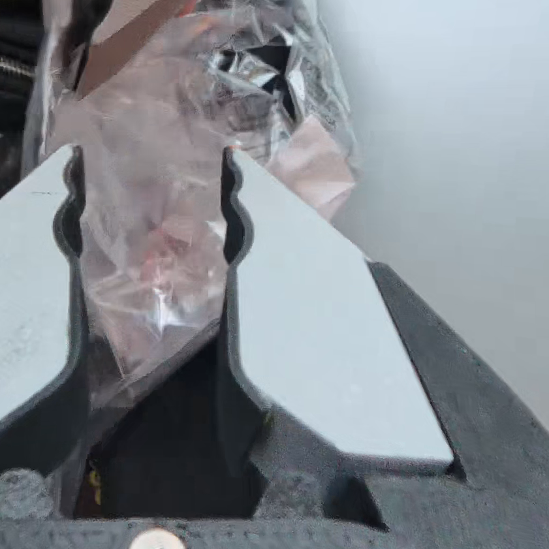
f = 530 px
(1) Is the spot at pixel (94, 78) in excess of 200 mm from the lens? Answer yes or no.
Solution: no
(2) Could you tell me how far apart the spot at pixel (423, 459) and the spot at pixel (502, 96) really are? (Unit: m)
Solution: roughly 0.227 m
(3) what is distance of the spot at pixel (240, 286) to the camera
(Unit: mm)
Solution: roughly 92 mm
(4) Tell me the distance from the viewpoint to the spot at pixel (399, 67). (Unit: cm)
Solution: roughly 26.5 cm
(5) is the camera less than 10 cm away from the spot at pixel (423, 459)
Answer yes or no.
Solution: yes
